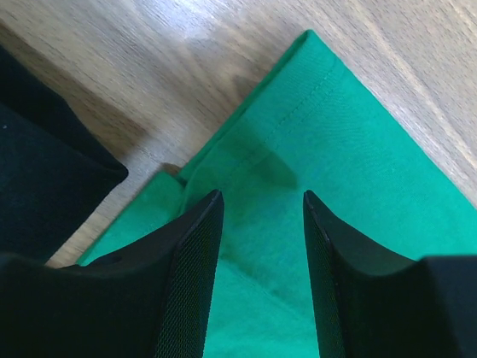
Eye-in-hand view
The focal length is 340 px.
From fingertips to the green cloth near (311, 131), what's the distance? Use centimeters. About 4.0 centimeters straight-line.
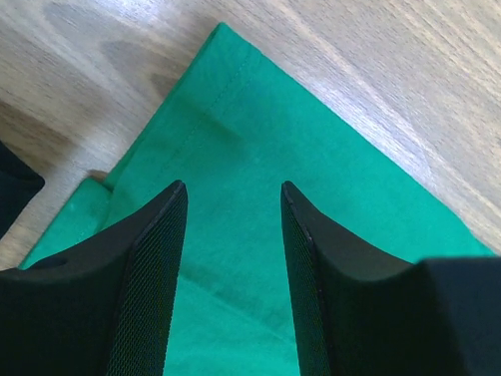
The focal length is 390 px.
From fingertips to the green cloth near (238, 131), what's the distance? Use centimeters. About 3.8 centimeters straight-line.
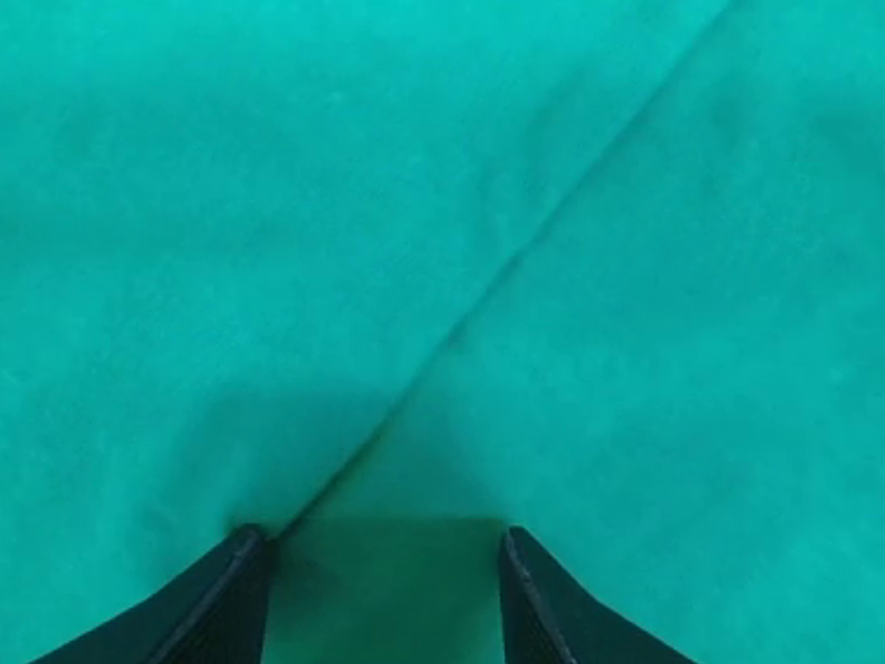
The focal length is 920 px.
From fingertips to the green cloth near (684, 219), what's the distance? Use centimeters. About 7.0 centimeters straight-line.
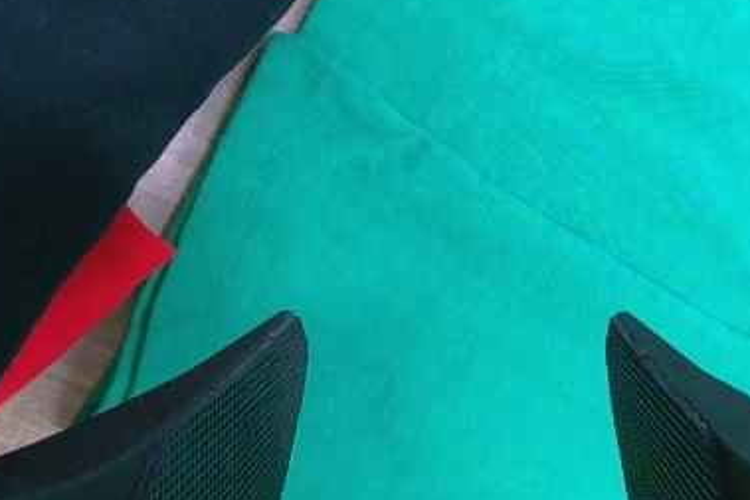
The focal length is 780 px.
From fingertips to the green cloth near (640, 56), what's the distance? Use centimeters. About 16.1 centimeters straight-line.
